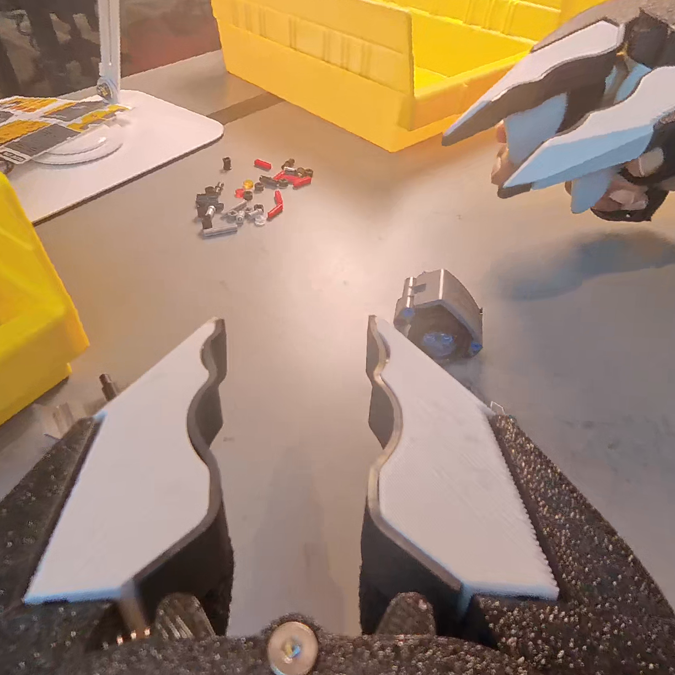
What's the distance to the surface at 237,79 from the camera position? 51.8 centimeters
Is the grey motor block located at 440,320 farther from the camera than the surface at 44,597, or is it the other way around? the grey motor block located at 440,320
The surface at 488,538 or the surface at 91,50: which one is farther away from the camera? the surface at 91,50
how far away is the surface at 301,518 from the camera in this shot 17.9 centimeters
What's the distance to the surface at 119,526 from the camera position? 6.6 centimeters
